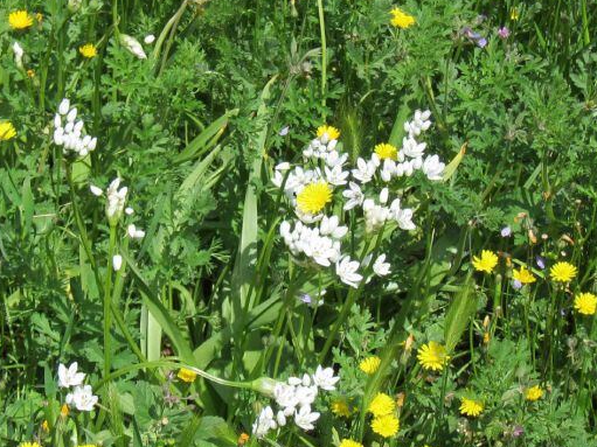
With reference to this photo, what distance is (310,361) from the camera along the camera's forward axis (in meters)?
2.75

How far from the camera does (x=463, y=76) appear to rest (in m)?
3.20

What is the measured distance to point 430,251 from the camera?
2755 millimetres

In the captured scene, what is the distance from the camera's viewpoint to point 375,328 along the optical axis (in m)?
2.82

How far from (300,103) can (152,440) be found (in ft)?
3.37

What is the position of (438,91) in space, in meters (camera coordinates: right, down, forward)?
(0.35, -0.33, 3.22)

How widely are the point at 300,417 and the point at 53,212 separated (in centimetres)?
78

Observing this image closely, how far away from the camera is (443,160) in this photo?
3.10m

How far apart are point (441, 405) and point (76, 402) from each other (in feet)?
2.42

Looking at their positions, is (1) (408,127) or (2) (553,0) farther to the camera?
(2) (553,0)

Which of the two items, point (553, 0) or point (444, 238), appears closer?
point (444, 238)

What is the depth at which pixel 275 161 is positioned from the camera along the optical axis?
10.2 ft

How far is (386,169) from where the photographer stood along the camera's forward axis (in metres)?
2.66

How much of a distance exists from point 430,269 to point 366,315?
29cm

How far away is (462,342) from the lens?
300cm

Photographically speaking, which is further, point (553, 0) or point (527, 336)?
point (553, 0)

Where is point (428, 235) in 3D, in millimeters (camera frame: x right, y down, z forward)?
(307, 28, 3056)

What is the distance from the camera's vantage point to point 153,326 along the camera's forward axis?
2.77m

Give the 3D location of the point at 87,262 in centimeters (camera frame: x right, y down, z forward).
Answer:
(-46, 8, 276)

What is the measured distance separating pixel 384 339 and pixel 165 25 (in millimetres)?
1160

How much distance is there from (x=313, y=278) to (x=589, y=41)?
4.09 ft
